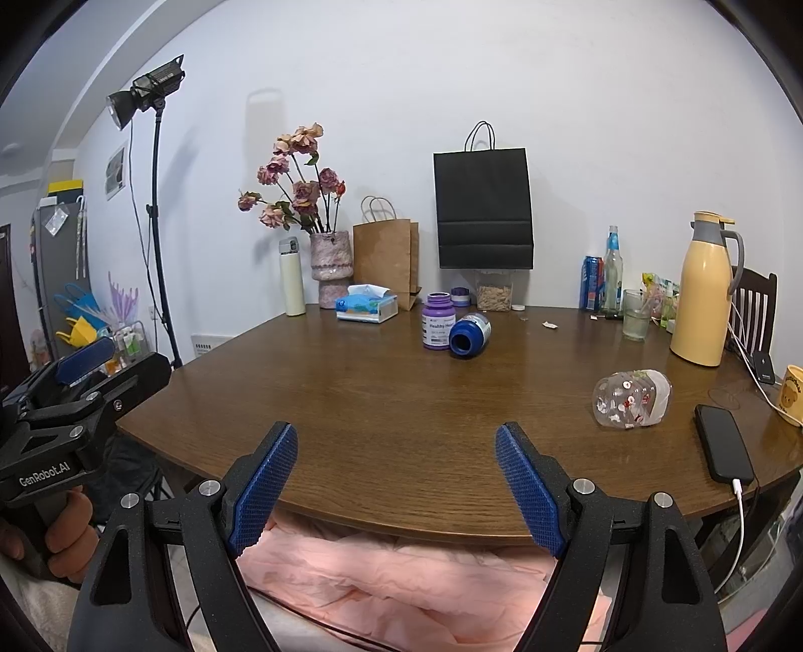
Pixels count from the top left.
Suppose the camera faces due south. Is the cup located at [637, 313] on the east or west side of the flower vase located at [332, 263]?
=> west
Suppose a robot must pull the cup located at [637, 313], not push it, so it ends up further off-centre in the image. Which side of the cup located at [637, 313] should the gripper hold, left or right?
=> right
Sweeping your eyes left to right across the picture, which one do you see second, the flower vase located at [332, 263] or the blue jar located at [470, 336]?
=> the blue jar
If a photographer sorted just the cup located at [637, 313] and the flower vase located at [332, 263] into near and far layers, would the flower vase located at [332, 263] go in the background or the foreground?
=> the background
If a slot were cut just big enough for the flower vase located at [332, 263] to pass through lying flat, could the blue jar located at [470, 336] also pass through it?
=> yes
